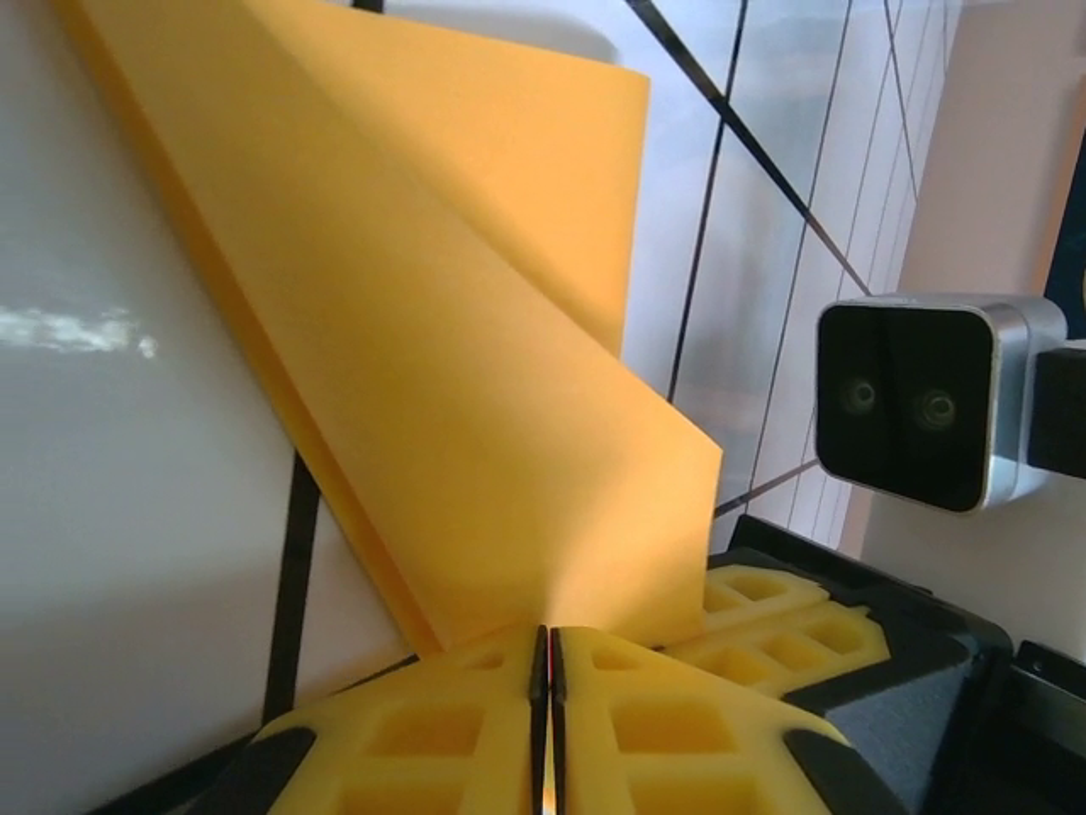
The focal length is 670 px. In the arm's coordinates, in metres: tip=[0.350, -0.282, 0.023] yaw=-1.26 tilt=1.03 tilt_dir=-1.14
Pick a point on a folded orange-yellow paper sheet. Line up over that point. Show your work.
Folded orange-yellow paper sheet: pixel (459, 391)
Where the gripper would land: (469, 623)
Error right in the image ≈ -0.007 m
Error up in the image ≈ 0.040 m
Image right, in the arm's axes = (cos(yaw), sin(yaw)) = (cos(-1.26), sin(-1.26)) = (0.306, -0.952)
Image up, in the arm's axes = (-sin(yaw), cos(yaw)) = (0.952, 0.306)
Move = error right * image right + error up * image up = -0.007 * (0.306, -0.952) + 0.040 * (0.952, 0.306) = (0.036, 0.019) m
Target = tip + move = (0.350, -0.282) + (0.036, 0.019) = (0.386, -0.263) m
Distance to move = sqrt(0.036^2 + 0.019^2) = 0.041 m
Lined up before moving (within 0.02 m)? 0.041 >= 0.02, so no
